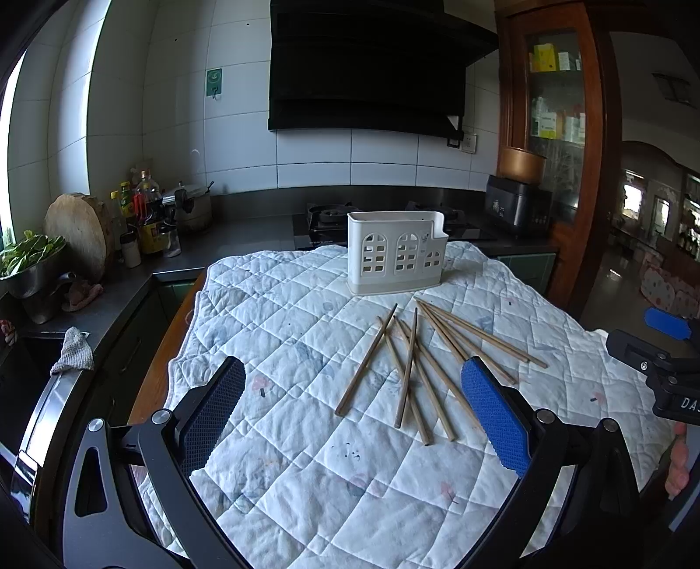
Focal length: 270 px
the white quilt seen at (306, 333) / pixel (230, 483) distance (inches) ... 9.8
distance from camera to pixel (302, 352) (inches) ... 14.3
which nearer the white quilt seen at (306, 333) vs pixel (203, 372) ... pixel (203, 372)
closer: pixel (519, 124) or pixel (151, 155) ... pixel (151, 155)
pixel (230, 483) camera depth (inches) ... 7.3
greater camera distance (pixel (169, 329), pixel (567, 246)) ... pixel (567, 246)
